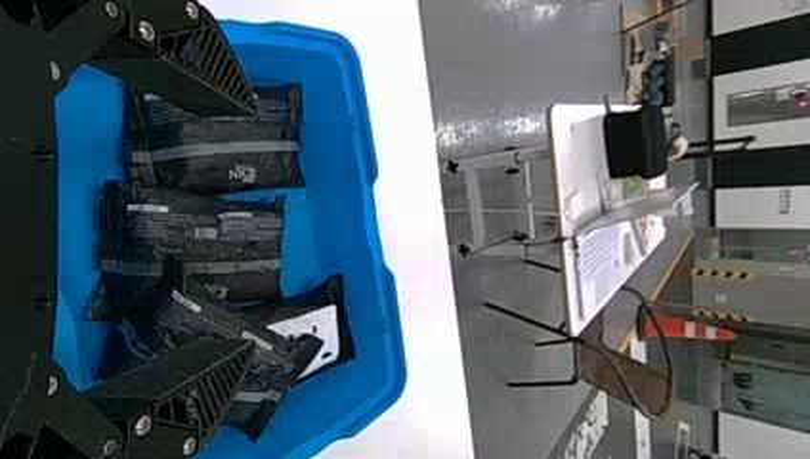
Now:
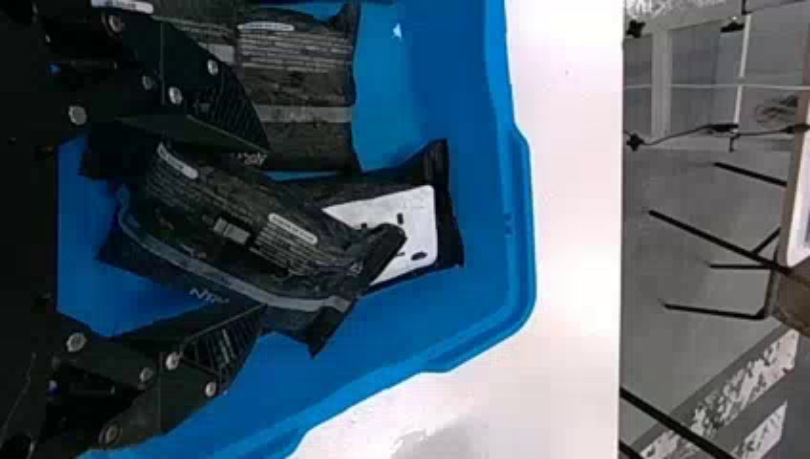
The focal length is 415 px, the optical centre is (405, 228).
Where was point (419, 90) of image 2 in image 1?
[320, 241]
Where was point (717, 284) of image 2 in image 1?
[541, 359]
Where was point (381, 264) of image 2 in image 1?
[305, 363]
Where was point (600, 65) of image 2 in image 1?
[430, 215]
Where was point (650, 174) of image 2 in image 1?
[480, 272]
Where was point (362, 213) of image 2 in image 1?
[290, 327]
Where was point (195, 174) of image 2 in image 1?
[199, 309]
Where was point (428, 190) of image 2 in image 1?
[332, 308]
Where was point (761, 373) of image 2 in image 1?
[588, 434]
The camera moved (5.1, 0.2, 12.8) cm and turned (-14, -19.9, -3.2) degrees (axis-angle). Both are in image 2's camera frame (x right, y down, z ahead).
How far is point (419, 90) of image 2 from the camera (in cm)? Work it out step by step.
Match in image 1: (320, 241)
Lens distortion: small
Without the rotation = (320, 241) rotated by (14, 19.9, 3.2) degrees = (468, 137)
Disparity in x = 468 − 419 = 49 px
Pixels from centre = 468 − 405 = 63 px
Depth = (focal length × move right − pixels from centre × move ahead) ÷ disparity = (415 × 5.1 − 63 × 12.8) ÷ 49 = (2116.5 − 806.4) ÷ 49 = 1310.1 ÷ 49 = 26.7 cm
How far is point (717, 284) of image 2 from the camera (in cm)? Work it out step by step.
Match in image 1: (541, 359)
Lens distortion: small
Without the rotation = (541, 359) rotated by (14, 19.9, 3.2) degrees = (710, 280)
Disparity in x = 710 − 717 = -7 px, too small to triangulate
Estimated depth ≈ 219.6 cm
